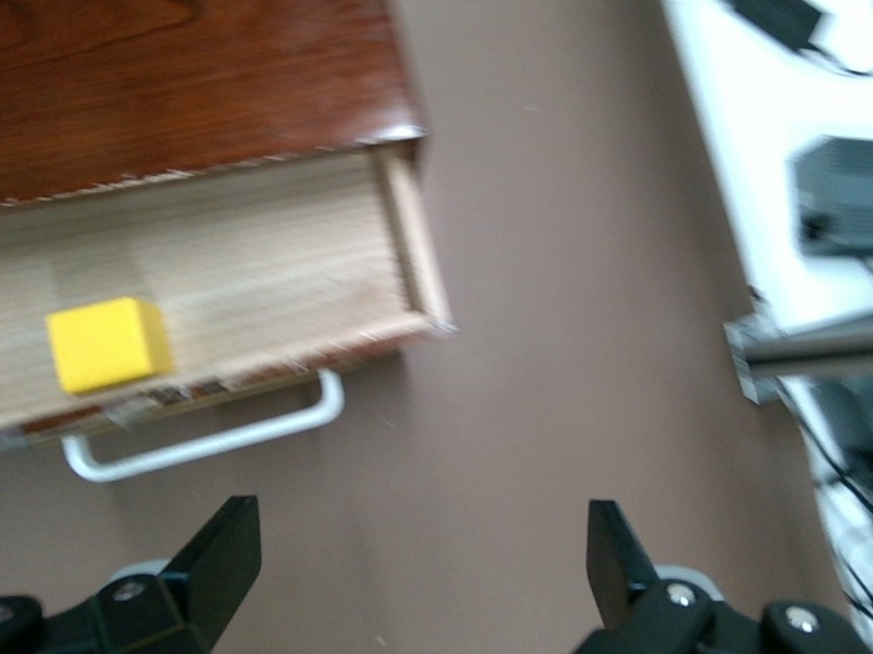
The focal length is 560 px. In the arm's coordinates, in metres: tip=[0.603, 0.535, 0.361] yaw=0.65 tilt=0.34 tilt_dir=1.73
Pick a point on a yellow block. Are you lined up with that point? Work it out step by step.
Yellow block: pixel (110, 342)
Going straight down, the gripper lands at: (388, 443)
Gap right in the image ≈ -0.170 m
Gap up in the image ≈ 0.071 m
Image right, in the arm's axes = (cos(yaw), sin(yaw)) = (cos(0.65), sin(0.65)) = (0.796, 0.605)
Image up, in the arm's axes = (-sin(yaw), cos(yaw)) = (-0.605, 0.796)
Move = gap right · image right + gap up · image up = -0.170 · (0.796, 0.605) + 0.071 · (-0.605, 0.796) = (-0.178, -0.046) m
Target = tip + move = (0.603, 0.535) + (-0.178, -0.046) = (0.425, 0.489) m
Distance to move = √((-0.178)² + (-0.046)²) = 0.184 m
Lined up (within 0.02 m)? 0.184 ≥ 0.02, so no
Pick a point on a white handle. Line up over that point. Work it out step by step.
White handle: pixel (328, 407)
Going straight down, the gripper lands at: (388, 443)
Gap right in the image ≈ -0.044 m
Gap up in the image ≈ 0.032 m
Image right, in the arm's axes = (cos(yaw), sin(yaw)) = (cos(0.65), sin(0.65)) = (0.796, 0.605)
Image up, in the arm's axes = (-sin(yaw), cos(yaw)) = (-0.605, 0.796)
Move = gap right · image right + gap up · image up = -0.044 · (0.796, 0.605) + 0.032 · (-0.605, 0.796) = (-0.054, -0.001) m
Target = tip + move = (0.603, 0.535) + (-0.054, -0.001) = (0.549, 0.534) m
Distance to move = √((-0.054)² + (-0.001)²) = 0.054 m
Lined up to begin with (within 0.02 m)? 0.054 ≥ 0.02, so no
